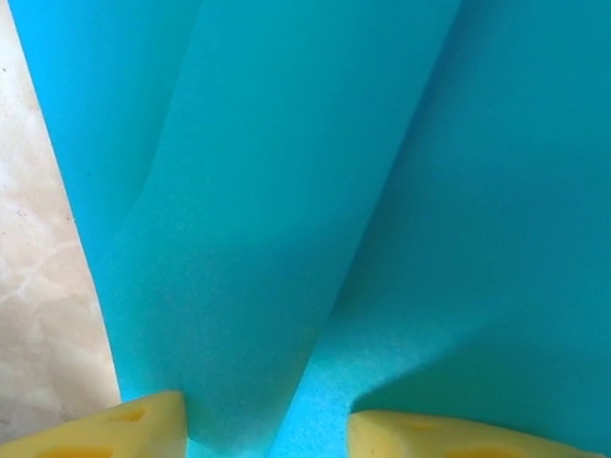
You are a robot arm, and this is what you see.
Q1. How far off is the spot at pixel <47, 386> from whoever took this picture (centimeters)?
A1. 11.9 cm.

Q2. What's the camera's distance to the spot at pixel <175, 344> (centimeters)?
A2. 8.7 cm.

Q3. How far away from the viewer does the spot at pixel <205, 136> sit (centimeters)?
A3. 6.5 cm.

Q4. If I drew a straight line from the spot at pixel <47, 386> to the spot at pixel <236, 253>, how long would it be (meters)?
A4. 0.083 m.

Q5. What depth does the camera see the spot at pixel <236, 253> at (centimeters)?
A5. 7.2 cm.

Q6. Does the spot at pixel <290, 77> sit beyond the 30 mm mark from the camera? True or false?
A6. True.

